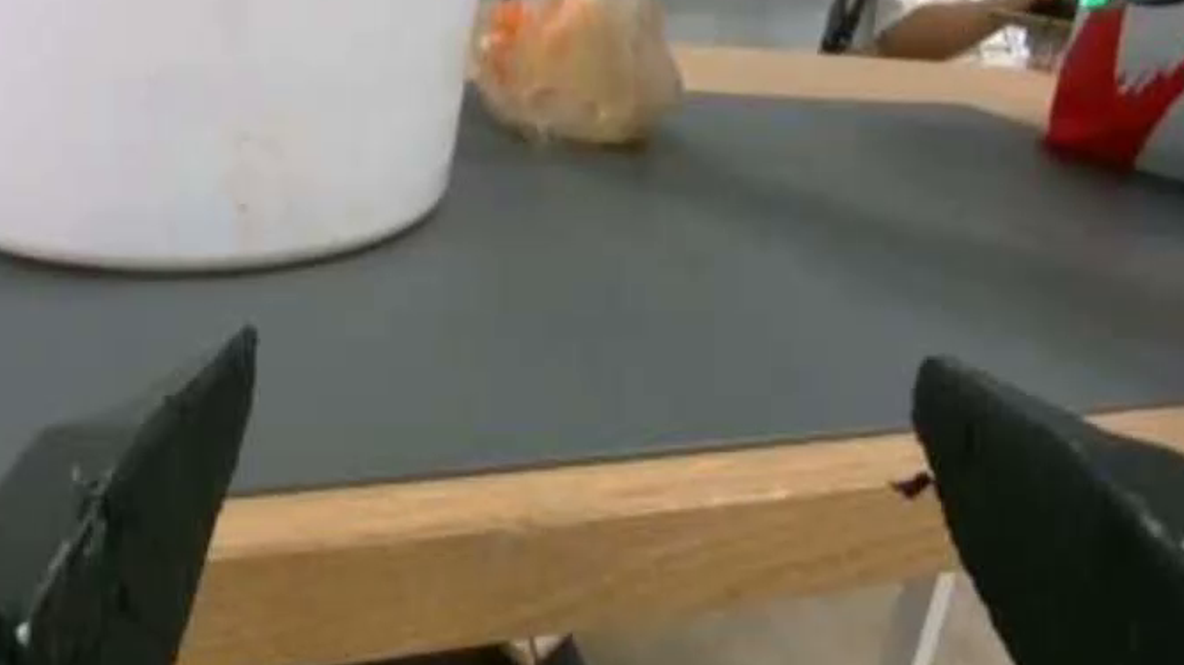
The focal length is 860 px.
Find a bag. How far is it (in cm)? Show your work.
Position in the image: (571, 59)
Edge pixels: (485, 105), (664, 32)
Size in pixels = √((664 − 485)² + (105 − 32)²) = 193 px
Actual size ≈ 9.4 cm
Depth = focal length × actual size / size in pixels = 860 × 9.4 / 193 = 41.9 cm
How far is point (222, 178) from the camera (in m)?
0.250
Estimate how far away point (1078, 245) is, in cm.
38.0
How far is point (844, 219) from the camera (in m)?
0.375
